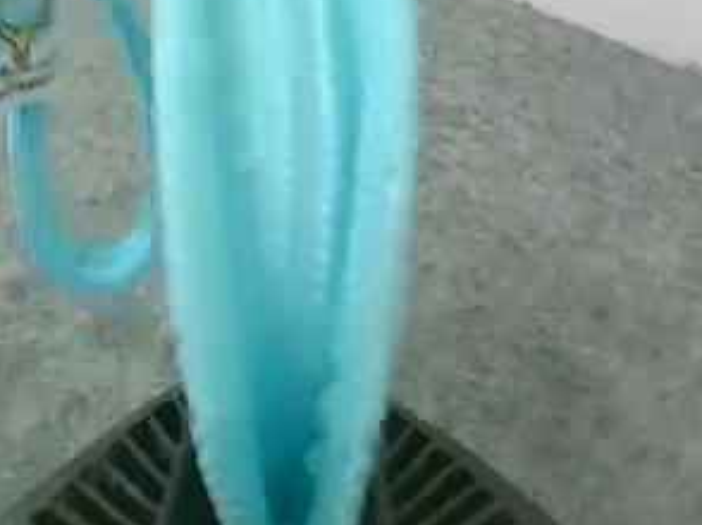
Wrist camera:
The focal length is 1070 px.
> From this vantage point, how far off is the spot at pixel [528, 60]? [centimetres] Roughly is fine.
40 cm
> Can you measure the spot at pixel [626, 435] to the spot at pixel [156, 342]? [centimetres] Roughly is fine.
13 cm
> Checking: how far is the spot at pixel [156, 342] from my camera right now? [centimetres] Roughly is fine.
30 cm
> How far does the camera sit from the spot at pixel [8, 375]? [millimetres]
291 mm
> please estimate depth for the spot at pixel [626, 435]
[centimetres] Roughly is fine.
30 cm
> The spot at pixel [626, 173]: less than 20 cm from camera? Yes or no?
no
